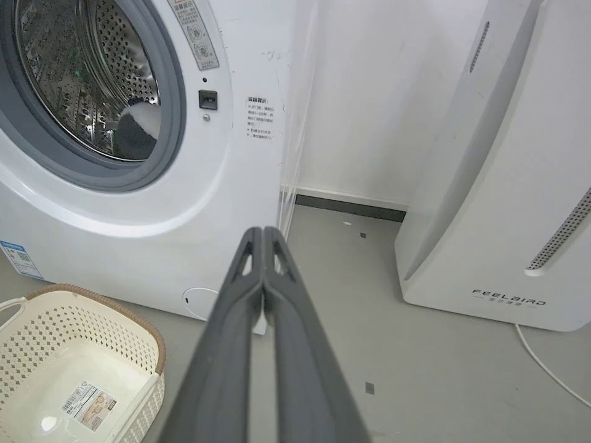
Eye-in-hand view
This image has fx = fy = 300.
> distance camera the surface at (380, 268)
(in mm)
851 millimeters.
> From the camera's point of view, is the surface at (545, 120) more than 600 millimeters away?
No.
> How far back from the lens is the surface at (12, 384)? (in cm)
46.3 centimeters.
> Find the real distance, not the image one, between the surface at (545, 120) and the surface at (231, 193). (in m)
0.446 meters.
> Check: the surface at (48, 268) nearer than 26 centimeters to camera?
No.
